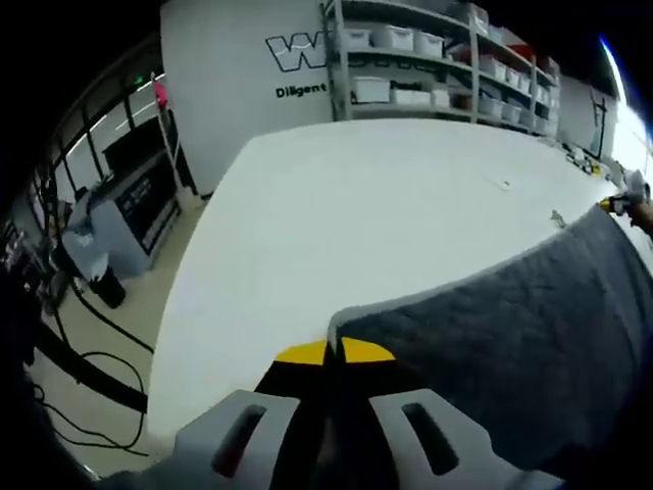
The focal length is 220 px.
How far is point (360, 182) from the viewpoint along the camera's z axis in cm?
28.3

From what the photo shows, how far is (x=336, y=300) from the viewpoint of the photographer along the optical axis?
14.7 cm

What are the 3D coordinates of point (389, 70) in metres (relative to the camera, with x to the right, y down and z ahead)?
(0.689, -2.021, 1.867)

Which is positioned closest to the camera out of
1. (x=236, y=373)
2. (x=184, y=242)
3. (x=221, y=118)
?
(x=236, y=373)

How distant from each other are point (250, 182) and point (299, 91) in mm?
2171

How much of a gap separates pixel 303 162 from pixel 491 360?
0.380 m

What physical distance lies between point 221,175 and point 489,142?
7.870 ft

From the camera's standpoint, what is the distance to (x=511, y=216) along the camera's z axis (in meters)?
0.197

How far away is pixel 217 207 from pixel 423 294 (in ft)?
0.919

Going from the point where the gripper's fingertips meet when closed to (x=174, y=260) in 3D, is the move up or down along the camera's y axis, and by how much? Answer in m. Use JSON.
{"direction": "down", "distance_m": 0.078}

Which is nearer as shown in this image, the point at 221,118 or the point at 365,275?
the point at 365,275

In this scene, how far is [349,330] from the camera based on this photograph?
12.1cm

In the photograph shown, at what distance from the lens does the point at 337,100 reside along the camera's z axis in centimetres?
187.7

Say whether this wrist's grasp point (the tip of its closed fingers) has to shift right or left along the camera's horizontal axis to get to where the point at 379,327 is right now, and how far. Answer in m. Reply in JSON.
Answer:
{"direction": "right", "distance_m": 0.031}

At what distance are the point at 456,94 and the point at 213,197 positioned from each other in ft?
10.883

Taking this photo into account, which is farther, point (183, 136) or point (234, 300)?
point (183, 136)

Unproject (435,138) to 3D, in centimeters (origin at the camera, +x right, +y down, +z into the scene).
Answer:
(27.1, -27.3, 46.5)

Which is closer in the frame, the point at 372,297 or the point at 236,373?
the point at 236,373

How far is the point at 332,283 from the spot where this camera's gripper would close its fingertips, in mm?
42

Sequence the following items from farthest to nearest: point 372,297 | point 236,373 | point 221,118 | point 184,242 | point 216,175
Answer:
point 216,175 → point 221,118 → point 184,242 → point 372,297 → point 236,373

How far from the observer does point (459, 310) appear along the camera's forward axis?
11.9 centimetres

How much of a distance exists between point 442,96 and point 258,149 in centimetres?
245.1

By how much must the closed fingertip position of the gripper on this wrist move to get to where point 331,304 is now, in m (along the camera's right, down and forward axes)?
(0.003, -0.009, 0.021)

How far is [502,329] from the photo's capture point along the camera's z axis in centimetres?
10.0

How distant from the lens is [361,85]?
64.88 inches

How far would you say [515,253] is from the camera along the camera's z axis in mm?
154

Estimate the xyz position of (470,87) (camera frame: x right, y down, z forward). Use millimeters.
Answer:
(1976, -2203, 1951)
